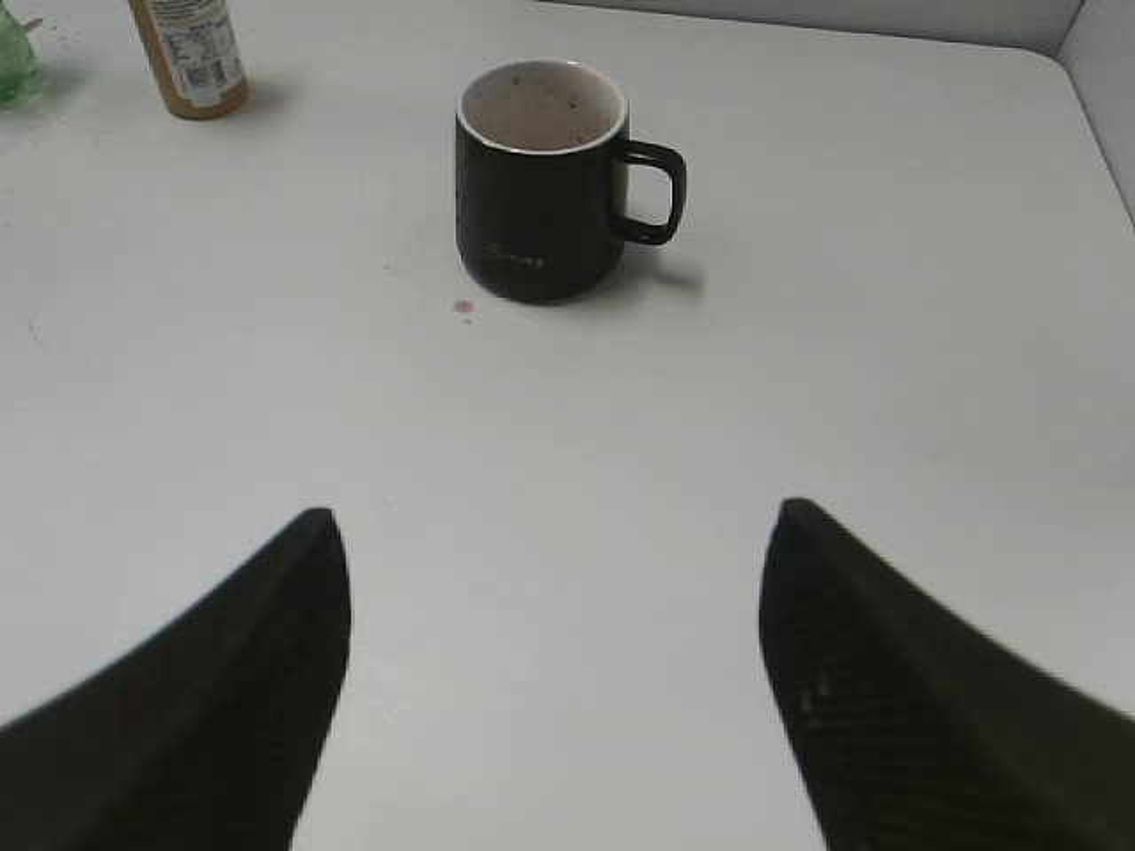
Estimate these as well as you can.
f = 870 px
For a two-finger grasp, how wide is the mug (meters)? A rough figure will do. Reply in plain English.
I'd estimate 0.11 m.
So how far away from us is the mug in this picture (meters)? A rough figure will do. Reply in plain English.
Around 0.39 m.
